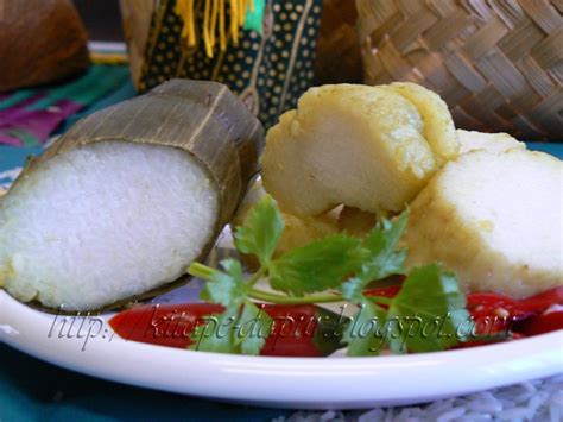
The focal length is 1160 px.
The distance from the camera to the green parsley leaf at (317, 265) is 32.4 cm.
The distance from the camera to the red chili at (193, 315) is 34.0 cm.
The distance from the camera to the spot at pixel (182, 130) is 37.2 cm.
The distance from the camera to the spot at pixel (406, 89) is 37.7 cm.
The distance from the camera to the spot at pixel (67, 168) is 36.2 cm.
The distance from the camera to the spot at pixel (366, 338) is 31.4 cm.
